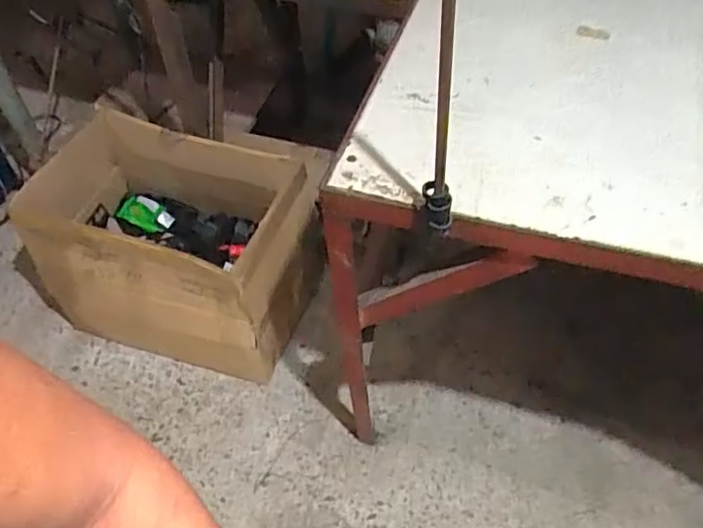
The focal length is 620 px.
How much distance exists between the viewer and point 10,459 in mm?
277

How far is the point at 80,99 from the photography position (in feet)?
6.456

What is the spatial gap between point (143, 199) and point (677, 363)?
131.6 centimetres

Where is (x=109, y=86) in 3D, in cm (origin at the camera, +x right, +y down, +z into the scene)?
(-73.4, -54.0, 186.3)

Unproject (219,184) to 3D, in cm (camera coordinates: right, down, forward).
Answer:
(-30.3, -18.1, 140.8)

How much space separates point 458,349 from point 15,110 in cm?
130.9

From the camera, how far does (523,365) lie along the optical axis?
145.9 cm

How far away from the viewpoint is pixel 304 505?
1246mm

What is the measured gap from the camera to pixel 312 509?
124.1 centimetres

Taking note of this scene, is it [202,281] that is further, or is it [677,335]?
[677,335]

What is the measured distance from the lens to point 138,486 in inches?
13.85

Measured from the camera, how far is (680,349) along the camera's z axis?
135.1cm

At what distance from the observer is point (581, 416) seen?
1.441m

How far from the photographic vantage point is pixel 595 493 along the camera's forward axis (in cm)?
122.6

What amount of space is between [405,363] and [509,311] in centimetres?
26.8

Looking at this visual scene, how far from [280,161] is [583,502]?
922 millimetres

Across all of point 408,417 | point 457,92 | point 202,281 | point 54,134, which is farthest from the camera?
point 54,134

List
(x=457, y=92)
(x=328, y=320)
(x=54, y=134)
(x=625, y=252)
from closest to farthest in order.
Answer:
(x=625, y=252) → (x=457, y=92) → (x=328, y=320) → (x=54, y=134)

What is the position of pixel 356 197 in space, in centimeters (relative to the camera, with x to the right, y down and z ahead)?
(0.6, -8.0, 74.2)

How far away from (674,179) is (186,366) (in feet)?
3.647

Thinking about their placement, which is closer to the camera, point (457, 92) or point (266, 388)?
point (457, 92)

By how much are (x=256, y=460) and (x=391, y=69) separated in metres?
0.861

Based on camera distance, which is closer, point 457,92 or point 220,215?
point 457,92
